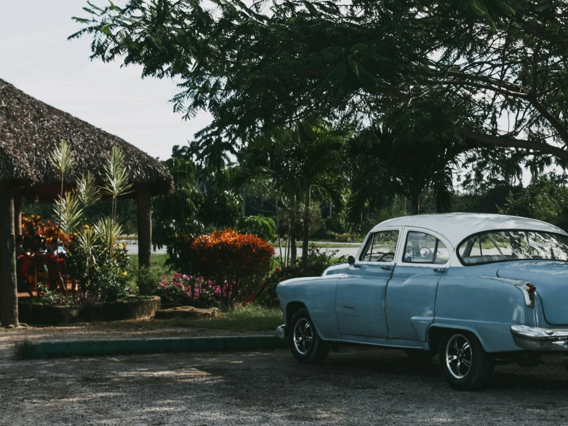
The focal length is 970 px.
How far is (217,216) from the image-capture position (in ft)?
93.8

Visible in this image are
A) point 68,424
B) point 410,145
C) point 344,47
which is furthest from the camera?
point 410,145

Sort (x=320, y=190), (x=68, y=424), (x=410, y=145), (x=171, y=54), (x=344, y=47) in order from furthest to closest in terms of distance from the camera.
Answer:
(x=320, y=190)
(x=410, y=145)
(x=171, y=54)
(x=344, y=47)
(x=68, y=424)

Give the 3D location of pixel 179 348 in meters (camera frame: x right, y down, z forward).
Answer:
(-1.43, 1.85, 13.30)

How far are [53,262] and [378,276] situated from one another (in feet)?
34.1

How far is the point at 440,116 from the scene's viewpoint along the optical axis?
1175 centimetres

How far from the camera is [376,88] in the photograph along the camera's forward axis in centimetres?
1042

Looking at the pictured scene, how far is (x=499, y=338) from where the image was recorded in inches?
357

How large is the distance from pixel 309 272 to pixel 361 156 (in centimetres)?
338

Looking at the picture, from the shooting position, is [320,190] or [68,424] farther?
[320,190]

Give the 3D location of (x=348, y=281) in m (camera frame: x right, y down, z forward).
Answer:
(0.73, 0.77, 11.01)

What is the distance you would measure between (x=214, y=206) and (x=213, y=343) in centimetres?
1508

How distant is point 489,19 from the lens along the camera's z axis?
9913 millimetres

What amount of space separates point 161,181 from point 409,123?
9.20 meters

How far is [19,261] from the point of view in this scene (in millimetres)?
19512

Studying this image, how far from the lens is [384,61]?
10454 mm

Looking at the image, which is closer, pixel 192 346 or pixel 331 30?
pixel 331 30

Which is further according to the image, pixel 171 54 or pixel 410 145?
pixel 410 145

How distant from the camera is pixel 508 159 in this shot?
1560cm

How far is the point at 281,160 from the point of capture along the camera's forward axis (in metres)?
22.4

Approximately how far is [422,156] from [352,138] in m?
1.85

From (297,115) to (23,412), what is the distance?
5.90 metres

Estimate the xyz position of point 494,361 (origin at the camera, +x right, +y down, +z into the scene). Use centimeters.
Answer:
(203, 143, 947)
